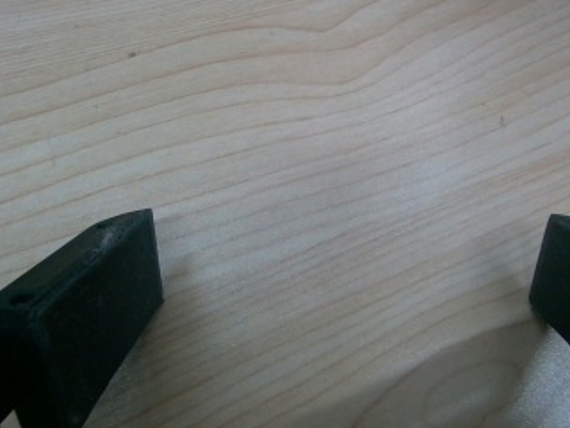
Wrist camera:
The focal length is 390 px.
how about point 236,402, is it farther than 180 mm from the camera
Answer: No
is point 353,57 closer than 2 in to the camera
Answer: No
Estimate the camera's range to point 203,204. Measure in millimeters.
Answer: In this image, the depth of point 203,204 is roughly 110 mm.
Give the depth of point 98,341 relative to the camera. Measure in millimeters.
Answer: Point 98,341 is at a depth of 69 mm.
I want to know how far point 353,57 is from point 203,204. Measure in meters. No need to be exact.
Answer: The estimated distance from point 203,204 to point 353,57 is 0.07 m.
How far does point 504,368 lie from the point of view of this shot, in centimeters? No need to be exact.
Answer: In this image, the depth of point 504,368 is roughly 9 cm.
